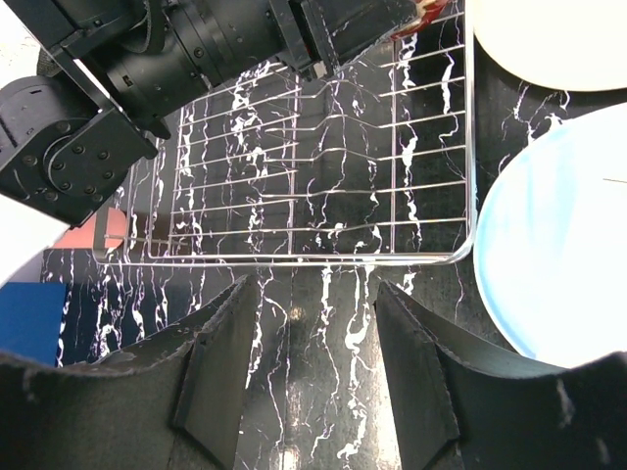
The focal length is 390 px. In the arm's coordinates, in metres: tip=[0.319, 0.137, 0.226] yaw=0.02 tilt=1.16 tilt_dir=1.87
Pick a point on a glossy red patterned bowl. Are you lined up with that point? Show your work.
Glossy red patterned bowl: pixel (427, 17)
Going straight down, the gripper lands at: (450, 304)
Gap right in the picture ≈ 0.017 m, after correcting for the viewing angle (in raw pixels, the point is left of the landing spot)
Gap up in the picture ≈ 0.223 m
Picture right, in the arm's axes = (cos(yaw), sin(yaw)) = (cos(0.02), sin(0.02)) = (1.000, 0.020)
Picture up, in the arm's axes = (-sin(yaw), cos(yaw)) = (-0.020, 1.000)
Move = gap right × picture right + gap up × picture up = 0.017 × (1.000, 0.020) + 0.223 × (-0.020, 1.000) = (0.013, 0.223) m
Goal = tip + move = (0.319, 0.137) + (0.013, 0.223) = (0.332, 0.360) m
Length of the move = √(0.013² + 0.223²) = 0.223 m
Lined up (within 0.02 m)? 0.223 ≥ 0.02, so no
